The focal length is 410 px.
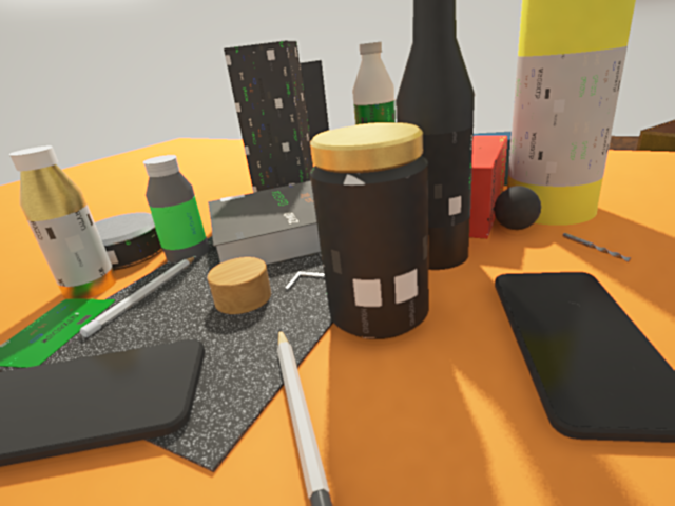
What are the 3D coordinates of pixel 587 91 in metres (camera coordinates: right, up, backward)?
(0.214, 0.138, -0.351)

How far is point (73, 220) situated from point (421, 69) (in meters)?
0.310

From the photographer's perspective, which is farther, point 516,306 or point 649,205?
point 649,205

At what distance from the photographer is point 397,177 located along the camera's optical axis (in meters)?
0.223

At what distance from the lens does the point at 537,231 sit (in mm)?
400

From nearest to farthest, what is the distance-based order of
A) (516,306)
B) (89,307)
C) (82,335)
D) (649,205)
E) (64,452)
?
(64,452) < (516,306) < (82,335) < (89,307) < (649,205)

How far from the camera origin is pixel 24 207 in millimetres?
336

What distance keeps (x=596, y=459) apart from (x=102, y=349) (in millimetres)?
310

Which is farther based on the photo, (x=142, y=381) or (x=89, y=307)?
(x=89, y=307)

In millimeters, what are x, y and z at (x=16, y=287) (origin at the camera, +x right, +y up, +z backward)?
(-323, -34, -413)

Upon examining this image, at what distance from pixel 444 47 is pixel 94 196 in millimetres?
639

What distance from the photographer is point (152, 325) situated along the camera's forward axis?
1.048 feet

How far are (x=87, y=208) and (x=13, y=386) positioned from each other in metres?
0.165

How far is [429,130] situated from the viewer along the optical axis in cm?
30.3

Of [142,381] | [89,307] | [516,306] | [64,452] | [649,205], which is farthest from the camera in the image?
[649,205]

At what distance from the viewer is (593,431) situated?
0.629ft

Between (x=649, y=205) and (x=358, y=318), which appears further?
(x=649, y=205)

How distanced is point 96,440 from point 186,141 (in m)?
1.023

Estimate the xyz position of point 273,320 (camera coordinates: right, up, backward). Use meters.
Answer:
(-0.048, -0.051, -0.307)

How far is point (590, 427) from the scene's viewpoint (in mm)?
192

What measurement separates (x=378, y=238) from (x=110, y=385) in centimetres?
18.5

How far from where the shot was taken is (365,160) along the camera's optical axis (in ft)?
0.716

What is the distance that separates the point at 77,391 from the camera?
0.248 m
